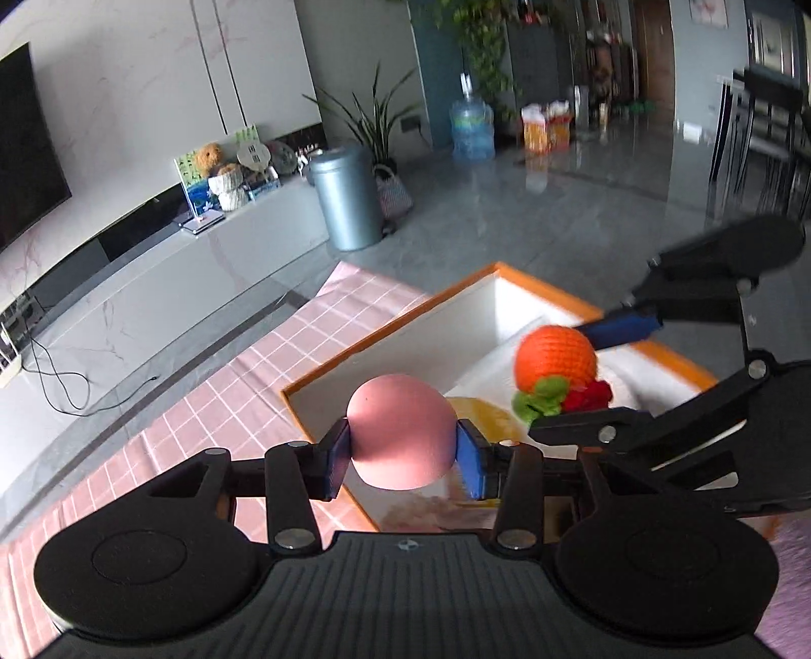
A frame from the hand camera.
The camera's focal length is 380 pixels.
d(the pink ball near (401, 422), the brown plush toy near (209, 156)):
1514 mm
